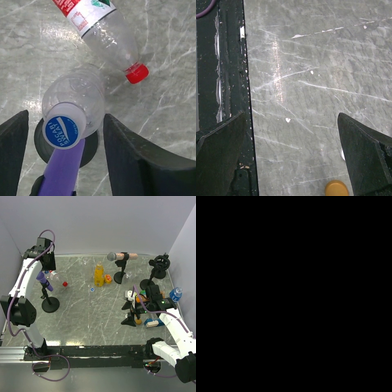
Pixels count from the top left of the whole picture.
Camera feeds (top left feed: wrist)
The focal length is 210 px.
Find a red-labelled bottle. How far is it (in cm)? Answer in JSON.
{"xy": [89, 12], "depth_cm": 27.4}
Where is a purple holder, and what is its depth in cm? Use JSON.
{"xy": [59, 181], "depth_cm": 18.0}
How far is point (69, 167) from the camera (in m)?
0.199
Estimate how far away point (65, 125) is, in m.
0.150
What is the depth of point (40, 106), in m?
0.375
